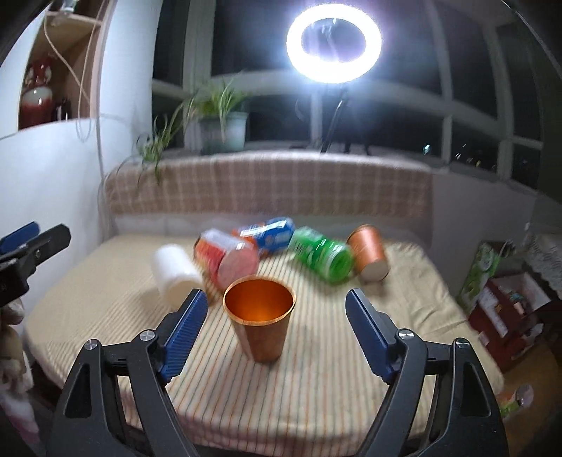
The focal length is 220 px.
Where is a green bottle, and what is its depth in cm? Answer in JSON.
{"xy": [328, 257], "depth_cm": 33.2}
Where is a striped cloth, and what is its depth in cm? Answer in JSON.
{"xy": [315, 402], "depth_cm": 16.9}
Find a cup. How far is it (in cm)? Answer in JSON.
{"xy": [258, 305], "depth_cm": 24.0}
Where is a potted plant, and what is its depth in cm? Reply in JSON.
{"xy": [223, 126], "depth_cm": 51.8}
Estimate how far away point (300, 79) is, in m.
0.963
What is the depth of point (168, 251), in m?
0.318
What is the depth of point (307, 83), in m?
0.968
